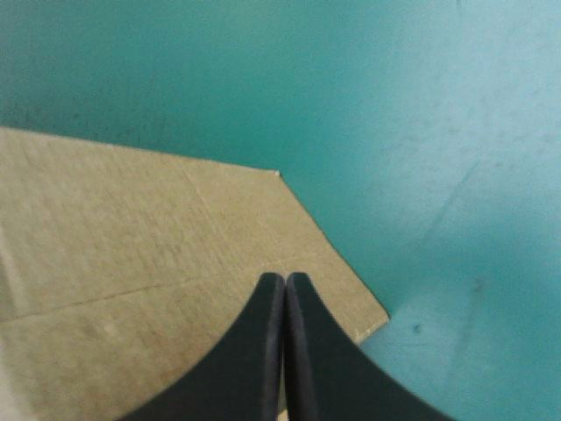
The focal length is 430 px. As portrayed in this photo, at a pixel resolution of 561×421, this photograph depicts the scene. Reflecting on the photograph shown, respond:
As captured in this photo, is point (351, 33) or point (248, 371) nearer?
point (248, 371)

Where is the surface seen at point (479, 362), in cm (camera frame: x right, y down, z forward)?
(9.4, 8.1, 20.5)

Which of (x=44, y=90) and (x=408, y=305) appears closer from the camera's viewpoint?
(x=408, y=305)

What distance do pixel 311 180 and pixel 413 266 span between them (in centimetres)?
7.2

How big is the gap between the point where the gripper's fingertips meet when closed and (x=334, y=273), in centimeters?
10.2

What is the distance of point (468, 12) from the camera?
0.22 meters

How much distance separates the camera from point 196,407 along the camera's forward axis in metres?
0.06

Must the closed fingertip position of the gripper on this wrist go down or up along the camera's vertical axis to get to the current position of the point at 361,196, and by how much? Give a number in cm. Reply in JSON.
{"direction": "up", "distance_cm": 2.9}

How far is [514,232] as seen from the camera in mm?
201

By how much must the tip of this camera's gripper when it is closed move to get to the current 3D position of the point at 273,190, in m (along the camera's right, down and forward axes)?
(-0.005, -0.032, 0.116)

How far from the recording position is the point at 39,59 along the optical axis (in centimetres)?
36.8

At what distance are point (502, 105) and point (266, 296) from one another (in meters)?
0.17

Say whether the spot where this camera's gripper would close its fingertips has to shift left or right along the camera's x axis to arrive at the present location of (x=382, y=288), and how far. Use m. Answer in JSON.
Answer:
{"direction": "right", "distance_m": 0.053}

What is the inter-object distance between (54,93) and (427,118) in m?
0.30

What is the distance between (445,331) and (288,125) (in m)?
0.14

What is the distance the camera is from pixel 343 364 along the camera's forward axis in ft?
0.25

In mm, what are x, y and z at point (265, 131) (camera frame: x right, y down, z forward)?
(-9, -36, 266)

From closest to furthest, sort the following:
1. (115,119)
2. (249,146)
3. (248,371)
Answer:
(248,371), (249,146), (115,119)

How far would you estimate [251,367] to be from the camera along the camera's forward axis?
7.4 cm

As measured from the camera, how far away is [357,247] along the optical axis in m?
0.23

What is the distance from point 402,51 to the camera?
23.0 cm

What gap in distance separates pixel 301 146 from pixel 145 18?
0.523 feet

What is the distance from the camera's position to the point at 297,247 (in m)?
0.21

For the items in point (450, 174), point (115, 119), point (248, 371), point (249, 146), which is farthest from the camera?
point (115, 119)

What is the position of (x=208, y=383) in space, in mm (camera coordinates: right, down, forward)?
(-11, 30, 69)

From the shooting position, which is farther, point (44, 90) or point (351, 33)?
point (44, 90)

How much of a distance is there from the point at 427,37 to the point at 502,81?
0.04 meters
